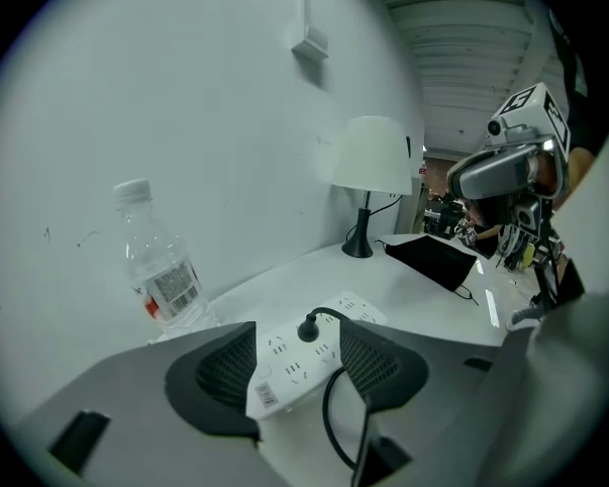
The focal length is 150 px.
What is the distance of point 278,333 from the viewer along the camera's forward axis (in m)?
0.177

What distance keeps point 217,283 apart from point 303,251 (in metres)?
0.239

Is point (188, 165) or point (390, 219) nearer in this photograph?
point (188, 165)

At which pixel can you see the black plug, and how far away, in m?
(308, 329), 0.168 m

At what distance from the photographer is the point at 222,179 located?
0.757 feet

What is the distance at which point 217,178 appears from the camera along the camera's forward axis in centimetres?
22.4

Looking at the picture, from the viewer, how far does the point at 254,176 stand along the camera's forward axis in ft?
0.885

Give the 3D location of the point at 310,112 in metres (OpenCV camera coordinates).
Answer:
(0.016, -0.315, 0.304)

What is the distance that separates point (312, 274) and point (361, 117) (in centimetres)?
37.6

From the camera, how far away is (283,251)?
0.377 metres

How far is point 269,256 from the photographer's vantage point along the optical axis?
0.351 meters

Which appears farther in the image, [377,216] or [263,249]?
[377,216]

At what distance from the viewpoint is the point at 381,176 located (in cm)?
28.7

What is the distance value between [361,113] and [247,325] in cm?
65.4

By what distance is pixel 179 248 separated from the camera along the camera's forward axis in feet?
0.681

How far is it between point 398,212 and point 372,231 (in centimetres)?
50.0

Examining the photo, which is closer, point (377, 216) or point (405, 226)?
point (377, 216)

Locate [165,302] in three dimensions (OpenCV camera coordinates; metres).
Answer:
(-0.117, 0.049, 0.095)
